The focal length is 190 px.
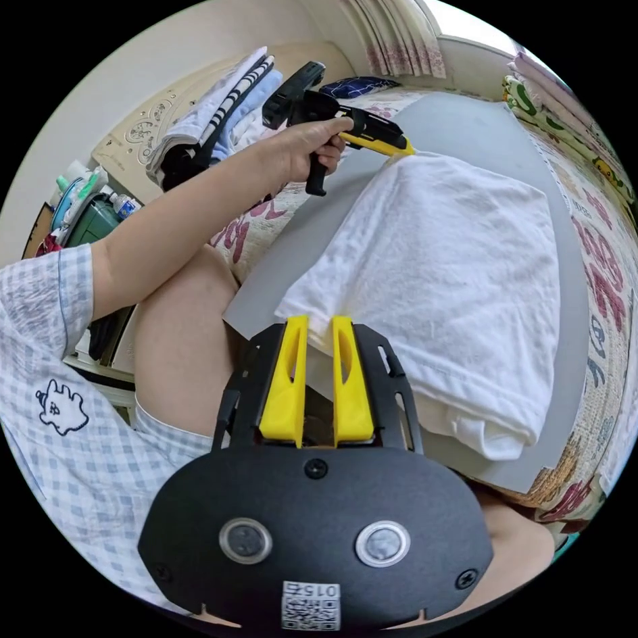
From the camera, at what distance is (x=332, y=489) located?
0.04 meters

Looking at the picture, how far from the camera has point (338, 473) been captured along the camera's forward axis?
0.141 ft

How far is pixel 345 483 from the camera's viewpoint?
4.0 centimetres

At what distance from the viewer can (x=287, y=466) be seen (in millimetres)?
45

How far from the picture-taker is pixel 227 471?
0.136 ft

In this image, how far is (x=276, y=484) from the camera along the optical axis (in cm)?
4.0

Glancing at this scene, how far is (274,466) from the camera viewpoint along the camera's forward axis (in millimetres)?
45

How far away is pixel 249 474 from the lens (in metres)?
0.04
